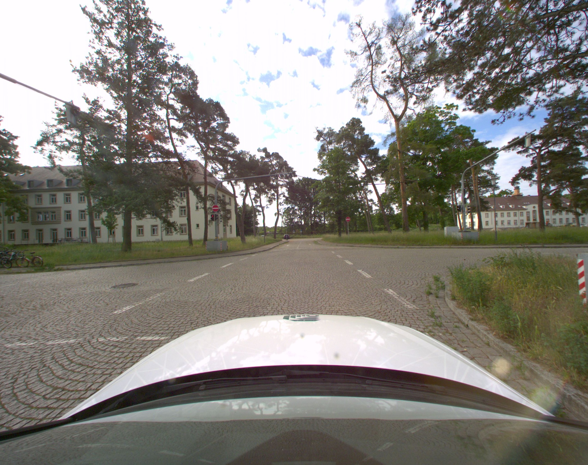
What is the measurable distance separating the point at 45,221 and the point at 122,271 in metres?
54.1

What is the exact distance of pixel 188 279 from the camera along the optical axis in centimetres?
789

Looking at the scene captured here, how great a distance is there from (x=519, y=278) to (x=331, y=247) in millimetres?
19381

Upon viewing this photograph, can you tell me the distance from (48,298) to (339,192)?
97.9 ft

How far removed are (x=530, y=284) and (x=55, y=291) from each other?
1243cm

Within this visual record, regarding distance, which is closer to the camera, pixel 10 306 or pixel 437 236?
pixel 10 306

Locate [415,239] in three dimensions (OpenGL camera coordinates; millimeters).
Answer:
(11237, -784, -21126)

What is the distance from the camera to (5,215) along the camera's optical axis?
44.8 metres

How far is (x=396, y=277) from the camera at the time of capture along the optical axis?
7.15 m

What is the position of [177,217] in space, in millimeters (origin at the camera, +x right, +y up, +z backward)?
(-23817, 2706, -43518)

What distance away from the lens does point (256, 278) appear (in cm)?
773

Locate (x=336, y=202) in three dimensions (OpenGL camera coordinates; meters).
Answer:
(5.54, 4.03, -31.58)

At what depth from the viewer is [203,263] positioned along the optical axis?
12860 mm

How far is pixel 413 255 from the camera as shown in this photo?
41.1 ft

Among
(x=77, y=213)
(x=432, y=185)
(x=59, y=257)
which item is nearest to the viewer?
(x=59, y=257)

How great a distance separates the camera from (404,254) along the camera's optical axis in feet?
45.1

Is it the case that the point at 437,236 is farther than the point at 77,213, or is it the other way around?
the point at 77,213

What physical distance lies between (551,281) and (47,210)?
68165 mm

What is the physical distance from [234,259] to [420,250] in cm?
1342

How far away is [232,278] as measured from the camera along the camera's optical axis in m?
7.82

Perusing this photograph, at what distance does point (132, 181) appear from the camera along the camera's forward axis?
17103 mm

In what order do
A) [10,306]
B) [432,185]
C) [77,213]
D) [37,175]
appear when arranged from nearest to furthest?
[10,306], [432,185], [77,213], [37,175]

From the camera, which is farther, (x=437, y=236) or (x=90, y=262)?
(x=437, y=236)
